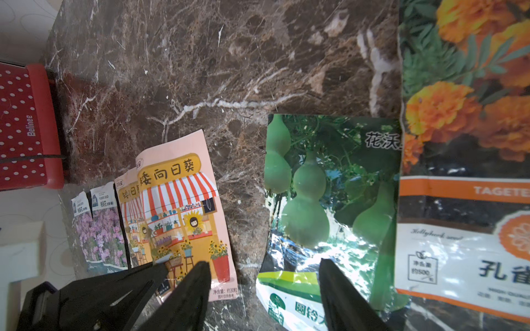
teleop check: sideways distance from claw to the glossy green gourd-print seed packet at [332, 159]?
right 0.048 m
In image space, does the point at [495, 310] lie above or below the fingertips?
below
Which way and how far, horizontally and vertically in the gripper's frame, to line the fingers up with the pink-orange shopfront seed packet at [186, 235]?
left 0.095 m, then down 0.083 m
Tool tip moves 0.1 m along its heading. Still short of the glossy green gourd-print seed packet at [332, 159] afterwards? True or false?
false
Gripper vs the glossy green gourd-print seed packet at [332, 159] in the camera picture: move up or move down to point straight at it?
up
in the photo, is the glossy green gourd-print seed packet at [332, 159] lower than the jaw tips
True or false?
false
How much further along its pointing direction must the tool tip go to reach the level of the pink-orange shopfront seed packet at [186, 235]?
approximately 0.101 m
